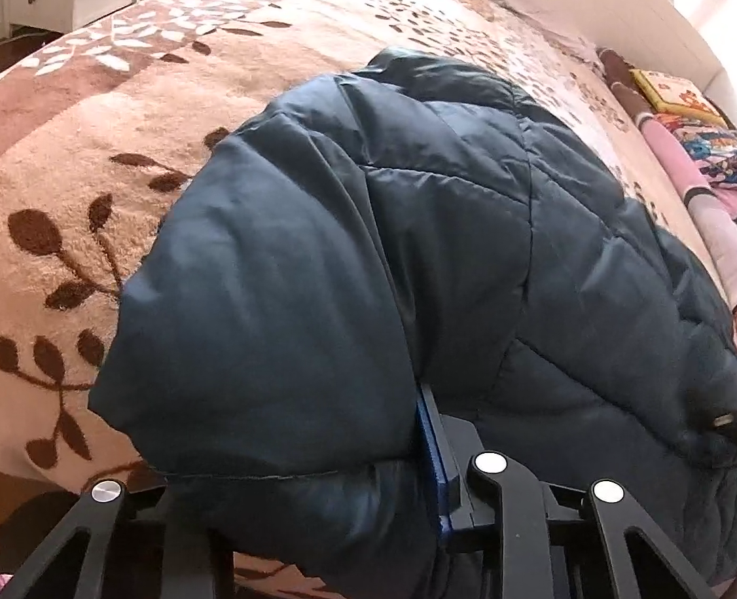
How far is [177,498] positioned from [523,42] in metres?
1.11

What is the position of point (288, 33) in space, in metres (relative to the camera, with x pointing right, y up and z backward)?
(-0.078, 0.266, -0.328)

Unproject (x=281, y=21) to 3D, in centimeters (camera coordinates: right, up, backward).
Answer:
(-9.0, 29.5, -34.0)

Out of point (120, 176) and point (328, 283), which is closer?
point (328, 283)

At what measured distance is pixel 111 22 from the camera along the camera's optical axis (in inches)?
10.05

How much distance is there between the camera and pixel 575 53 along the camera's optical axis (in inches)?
46.70

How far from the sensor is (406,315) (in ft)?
0.37

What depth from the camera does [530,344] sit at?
0.426 ft

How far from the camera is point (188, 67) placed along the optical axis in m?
0.24

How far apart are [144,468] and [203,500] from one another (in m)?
0.09

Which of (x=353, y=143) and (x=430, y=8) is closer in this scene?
(x=353, y=143)

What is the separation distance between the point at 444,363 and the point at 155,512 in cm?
9.1

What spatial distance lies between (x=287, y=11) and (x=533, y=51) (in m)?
0.72

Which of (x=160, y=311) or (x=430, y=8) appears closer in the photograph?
(x=160, y=311)

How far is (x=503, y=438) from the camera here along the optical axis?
12.5cm

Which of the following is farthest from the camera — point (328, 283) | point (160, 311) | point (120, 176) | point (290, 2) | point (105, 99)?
point (290, 2)

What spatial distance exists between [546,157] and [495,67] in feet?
1.48

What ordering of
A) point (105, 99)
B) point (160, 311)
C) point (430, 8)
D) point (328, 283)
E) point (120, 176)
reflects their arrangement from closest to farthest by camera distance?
point (160, 311)
point (328, 283)
point (120, 176)
point (105, 99)
point (430, 8)

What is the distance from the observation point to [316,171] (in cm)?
11.0

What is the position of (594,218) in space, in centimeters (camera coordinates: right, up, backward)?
(10.9, 3.8, -16.6)

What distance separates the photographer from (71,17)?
28.30 inches

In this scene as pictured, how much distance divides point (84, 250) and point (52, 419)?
75mm

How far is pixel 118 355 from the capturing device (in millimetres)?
69
